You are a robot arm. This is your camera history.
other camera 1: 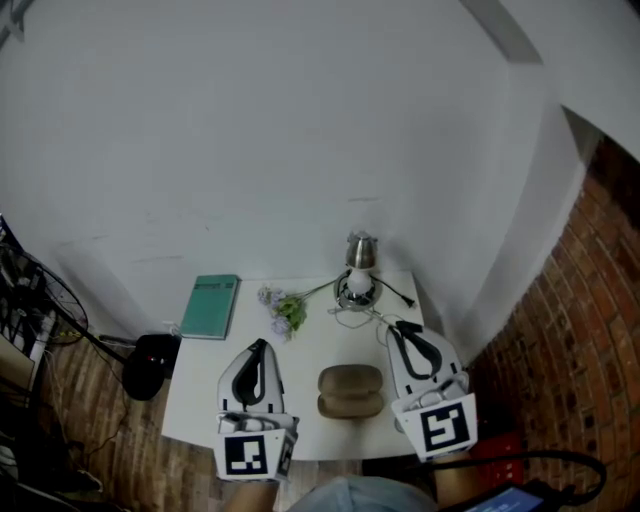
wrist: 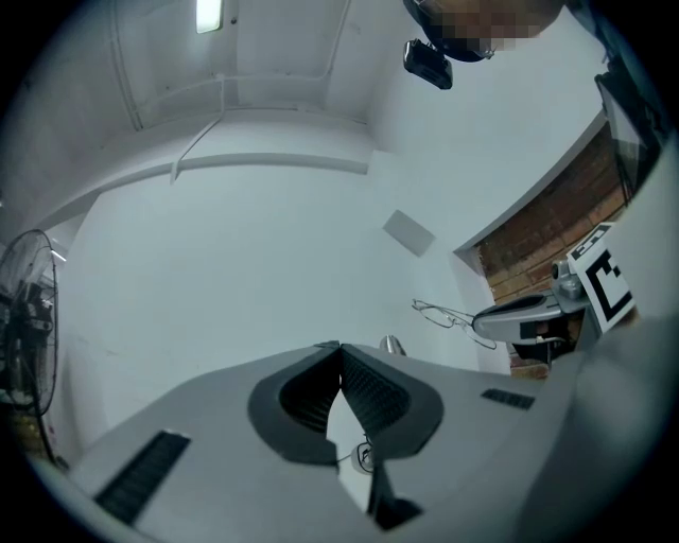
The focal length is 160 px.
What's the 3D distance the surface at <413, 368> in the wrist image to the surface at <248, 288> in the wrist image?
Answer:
Straight line: 0.555 metres.
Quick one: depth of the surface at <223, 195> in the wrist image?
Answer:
Approximately 0.642 metres.
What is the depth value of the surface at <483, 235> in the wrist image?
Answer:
About 0.499 metres.
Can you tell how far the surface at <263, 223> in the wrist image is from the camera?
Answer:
Around 0.624 metres.
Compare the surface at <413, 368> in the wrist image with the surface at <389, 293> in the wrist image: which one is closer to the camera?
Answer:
It's the surface at <413, 368> in the wrist image.
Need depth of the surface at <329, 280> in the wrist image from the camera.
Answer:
Depth: 0.580 metres.
